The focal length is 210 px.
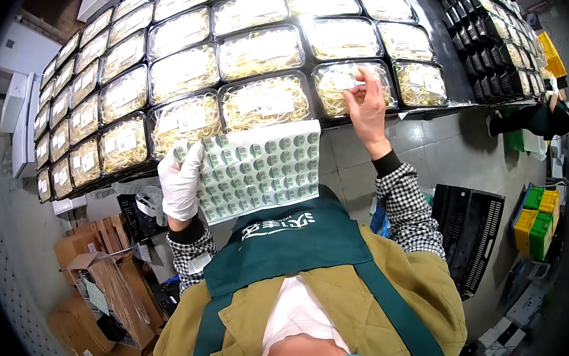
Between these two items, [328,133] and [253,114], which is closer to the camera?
[253,114]

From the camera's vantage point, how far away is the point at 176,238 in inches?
12.16

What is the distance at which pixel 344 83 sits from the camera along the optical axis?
0.389 meters

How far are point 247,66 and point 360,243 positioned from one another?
1.288 feet

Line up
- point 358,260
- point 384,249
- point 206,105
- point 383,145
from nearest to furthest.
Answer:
point 358,260 → point 384,249 → point 383,145 → point 206,105

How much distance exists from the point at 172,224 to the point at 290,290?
0.194 meters

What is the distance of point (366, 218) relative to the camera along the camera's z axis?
59.89 inches

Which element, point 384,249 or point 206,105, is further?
point 206,105

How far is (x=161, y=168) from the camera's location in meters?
0.251

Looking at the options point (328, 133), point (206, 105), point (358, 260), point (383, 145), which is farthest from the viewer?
point (328, 133)

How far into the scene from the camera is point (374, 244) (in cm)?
34.7

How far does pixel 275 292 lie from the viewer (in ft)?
0.740

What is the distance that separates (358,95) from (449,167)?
1.630m

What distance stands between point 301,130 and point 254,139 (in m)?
0.065

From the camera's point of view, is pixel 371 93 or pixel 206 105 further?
pixel 206 105

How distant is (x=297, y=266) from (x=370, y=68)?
42.0 centimetres

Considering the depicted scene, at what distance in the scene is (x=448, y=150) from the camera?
1.370 m

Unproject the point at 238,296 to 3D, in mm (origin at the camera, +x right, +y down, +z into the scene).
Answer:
(-59, 145, 224)

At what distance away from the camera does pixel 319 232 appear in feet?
1.053

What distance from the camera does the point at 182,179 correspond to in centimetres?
25.2

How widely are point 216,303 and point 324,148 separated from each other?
4.455ft

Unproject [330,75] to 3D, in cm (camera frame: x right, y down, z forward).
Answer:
(9.4, -21.2, 39.2)

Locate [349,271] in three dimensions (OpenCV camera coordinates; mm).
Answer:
(80, 118, 237)
